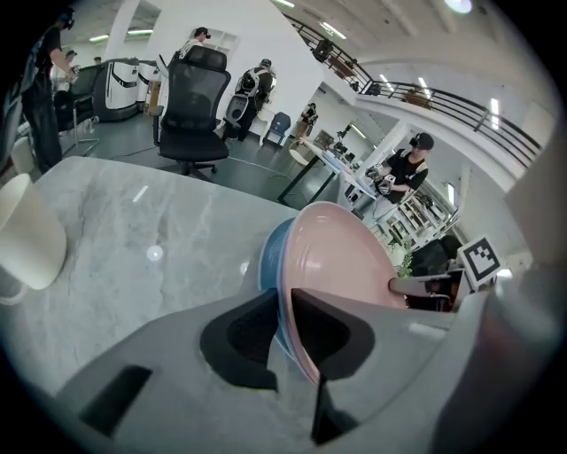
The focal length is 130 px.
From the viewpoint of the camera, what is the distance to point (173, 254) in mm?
131

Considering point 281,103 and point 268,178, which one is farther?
point 281,103

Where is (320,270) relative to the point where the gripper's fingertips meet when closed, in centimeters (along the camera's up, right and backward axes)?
(-0.3, 3.7, -4.3)

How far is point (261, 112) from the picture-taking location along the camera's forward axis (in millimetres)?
2249

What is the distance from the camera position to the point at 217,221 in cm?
19.2

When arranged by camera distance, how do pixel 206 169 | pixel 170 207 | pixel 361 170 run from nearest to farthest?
pixel 170 207 → pixel 206 169 → pixel 361 170

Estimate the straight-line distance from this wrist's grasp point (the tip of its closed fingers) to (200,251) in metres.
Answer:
0.121

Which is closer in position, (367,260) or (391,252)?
(367,260)

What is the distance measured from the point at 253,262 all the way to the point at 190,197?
0.482 feet

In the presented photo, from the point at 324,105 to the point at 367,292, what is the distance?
600.5 centimetres

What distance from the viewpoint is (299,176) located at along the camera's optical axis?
135.8 centimetres

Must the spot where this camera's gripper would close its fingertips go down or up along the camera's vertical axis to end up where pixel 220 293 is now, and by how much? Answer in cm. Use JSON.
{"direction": "down", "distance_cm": 2.7}

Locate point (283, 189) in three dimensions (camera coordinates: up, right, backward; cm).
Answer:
(47.6, -0.4, -185.6)

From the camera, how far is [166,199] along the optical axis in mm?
165

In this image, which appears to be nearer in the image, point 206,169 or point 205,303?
point 205,303

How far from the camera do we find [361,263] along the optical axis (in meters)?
0.194

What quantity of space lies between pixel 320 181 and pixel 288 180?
3.751ft

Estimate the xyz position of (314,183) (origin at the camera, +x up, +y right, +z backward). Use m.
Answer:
(0.823, 0.651, -2.656)

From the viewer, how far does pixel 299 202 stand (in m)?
1.839

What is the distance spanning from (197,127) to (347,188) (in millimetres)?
1520

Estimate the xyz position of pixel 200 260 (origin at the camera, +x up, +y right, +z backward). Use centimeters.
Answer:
(-4.6, -10.1, -14.5)

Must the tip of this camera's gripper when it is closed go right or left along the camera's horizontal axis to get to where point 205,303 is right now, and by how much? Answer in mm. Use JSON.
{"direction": "left", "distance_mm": 92}

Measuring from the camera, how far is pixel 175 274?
4.73 inches

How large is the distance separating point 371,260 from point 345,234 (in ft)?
0.248

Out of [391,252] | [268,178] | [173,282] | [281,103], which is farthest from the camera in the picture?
[281,103]

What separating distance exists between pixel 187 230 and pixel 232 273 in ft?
0.275

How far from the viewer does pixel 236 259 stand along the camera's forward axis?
0.170 metres
